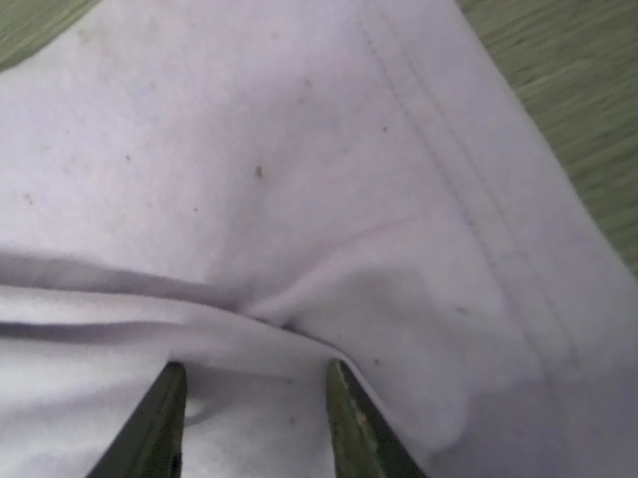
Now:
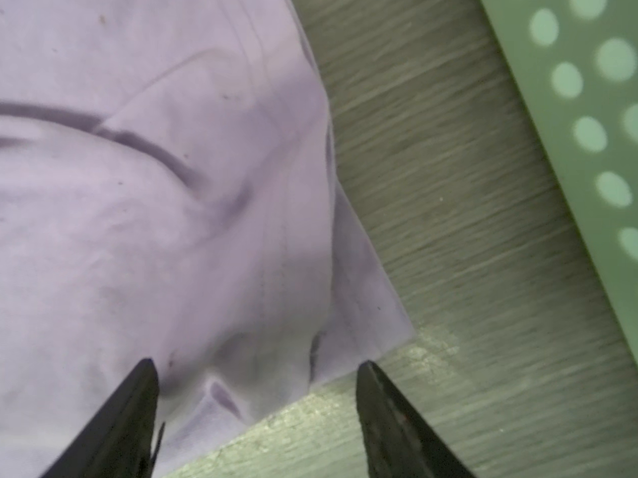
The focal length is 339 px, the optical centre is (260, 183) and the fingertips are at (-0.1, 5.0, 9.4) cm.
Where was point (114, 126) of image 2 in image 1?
[274, 310]
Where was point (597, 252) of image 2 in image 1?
out of view
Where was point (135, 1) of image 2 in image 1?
[306, 149]
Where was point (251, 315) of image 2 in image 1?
out of view
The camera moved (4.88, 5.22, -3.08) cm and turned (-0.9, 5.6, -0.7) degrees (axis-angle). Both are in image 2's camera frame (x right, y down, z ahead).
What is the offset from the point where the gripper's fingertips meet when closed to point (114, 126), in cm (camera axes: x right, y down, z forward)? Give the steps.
Same point in image 1: (274, 310)
Lens distortion: small
Corrected for the turn = (274, 310) rotated by (0.9, -5.6, 0.7) degrees = (239, 304)
Shift in y = 304 − 126 = 178 px
Pixels from centre = 304 − 183 = 121 px
Depth = (focal length × move down − pixels from centre × move ahead) ÷ shift = (339 × 5.22 − 121 × (-3.08)) ÷ 178 = (1769.58 − (-372.68)) ÷ 178 = 2142.26 ÷ 178 = 12.0 cm
Right of the camera = (x − centre x) × depth ÷ focal length = (114 − 260) × 12.0 ÷ 339 = -5.2 cm
Down from the camera = (y − centre y) × depth ÷ focal length = (126 − 183) × 12.0 ÷ 339 = -2.0 cm
Offset = (right, down, depth) − fingertips = (-5.2, -2.0, 12.0) − (-0.1, 5.0, 9.4) = (-5.1, -7.0, 2.6) cm
Between the fingers? no
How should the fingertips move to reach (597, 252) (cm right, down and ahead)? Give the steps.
Same point in image 1: out of view, so can't triangulate
Depth ≈ 10.2 cm
Right of the camera = (x − centre x) × depth ÷ focal length = (597 − 260) × 10.2 ÷ 339 = 10.1 cm
Down from the camera = (y − centre y) × depth ÷ focal length = (252 − 183) × 10.2 ÷ 339 = 2.1 cm
Offset = (right, down, depth) − fingertips = (10.1, 2.1, 10.2) − (-0.1, 5.0, 9.4) = (10.2, -2.9, 0.8) cm
Between the fingers? no
